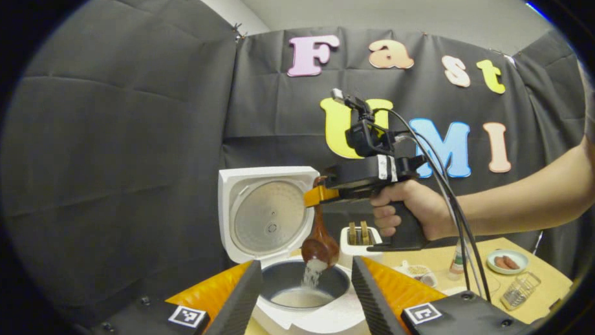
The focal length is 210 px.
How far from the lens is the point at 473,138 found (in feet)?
2.486

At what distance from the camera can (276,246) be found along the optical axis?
1.368ft

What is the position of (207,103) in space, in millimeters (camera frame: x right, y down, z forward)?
(-448, -362, 912)

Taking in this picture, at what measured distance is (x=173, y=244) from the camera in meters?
0.692

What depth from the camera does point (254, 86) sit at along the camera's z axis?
1.037m

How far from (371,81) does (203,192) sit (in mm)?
1037

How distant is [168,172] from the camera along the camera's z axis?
0.721 meters

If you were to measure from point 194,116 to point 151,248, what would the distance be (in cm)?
67.3

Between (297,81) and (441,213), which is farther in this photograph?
(297,81)

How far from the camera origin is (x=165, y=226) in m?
0.676

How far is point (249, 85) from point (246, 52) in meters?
0.295

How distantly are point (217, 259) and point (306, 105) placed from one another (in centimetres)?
100.4

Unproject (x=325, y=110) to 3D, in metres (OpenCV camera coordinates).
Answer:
(0.136, -0.317, 0.964)

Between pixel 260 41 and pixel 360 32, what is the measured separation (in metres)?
0.617

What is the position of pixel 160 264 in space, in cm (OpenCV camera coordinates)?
(-55.7, 43.8, 60.8)

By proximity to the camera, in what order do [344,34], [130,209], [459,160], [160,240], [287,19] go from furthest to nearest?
[287,19] → [344,34] → [459,160] → [160,240] → [130,209]

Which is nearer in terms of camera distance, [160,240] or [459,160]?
[160,240]

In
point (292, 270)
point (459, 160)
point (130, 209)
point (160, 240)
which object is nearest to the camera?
point (292, 270)

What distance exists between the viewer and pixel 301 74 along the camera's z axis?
1005 millimetres

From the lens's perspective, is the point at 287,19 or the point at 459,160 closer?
the point at 459,160

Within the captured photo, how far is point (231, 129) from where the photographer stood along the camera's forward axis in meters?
1.034

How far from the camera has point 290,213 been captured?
1.387ft

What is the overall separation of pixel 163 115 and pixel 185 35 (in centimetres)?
49.8
